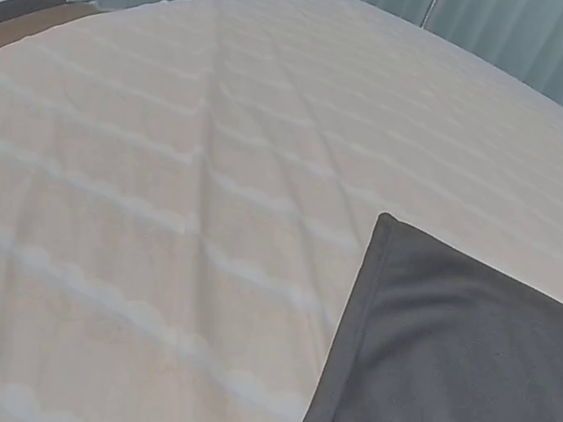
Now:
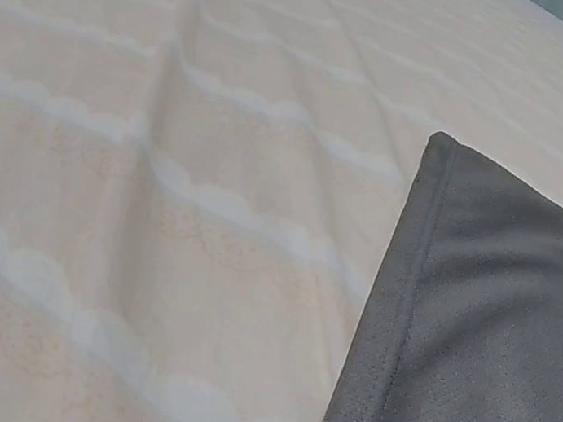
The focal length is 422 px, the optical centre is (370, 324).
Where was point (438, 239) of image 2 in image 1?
[382, 287]
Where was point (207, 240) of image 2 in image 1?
[243, 295]
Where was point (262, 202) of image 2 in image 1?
[272, 270]
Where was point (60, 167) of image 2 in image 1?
[145, 248]
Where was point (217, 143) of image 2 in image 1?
[240, 231]
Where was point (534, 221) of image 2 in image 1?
[452, 270]
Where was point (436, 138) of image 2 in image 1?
[382, 217]
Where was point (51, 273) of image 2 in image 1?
[155, 315]
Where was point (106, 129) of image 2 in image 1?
[168, 222]
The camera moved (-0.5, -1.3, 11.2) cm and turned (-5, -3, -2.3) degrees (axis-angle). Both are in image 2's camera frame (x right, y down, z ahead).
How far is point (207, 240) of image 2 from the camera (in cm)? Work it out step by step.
In image 1: (243, 295)
Lens distortion: too large to triangulate
Estimated depth ≈ 15.0 cm
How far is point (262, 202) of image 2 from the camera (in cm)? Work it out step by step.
In image 1: (272, 270)
Lens distortion: small
Corrected for the turn = (272, 270) rotated by (5, 3, 2.3) degrees = (297, 229)
Disparity in x = 297 - 262 = 35 px
Pixels from centre = 297 - 370 = -73 px
Depth = (focal length * move right - pixels from centre * move ahead) / disparity = (422 * (-0.5) - (-73) * 11.2) / 35 = (-211 - (-817.6)) / 35 = 606.6 / 35 = 17.3 cm
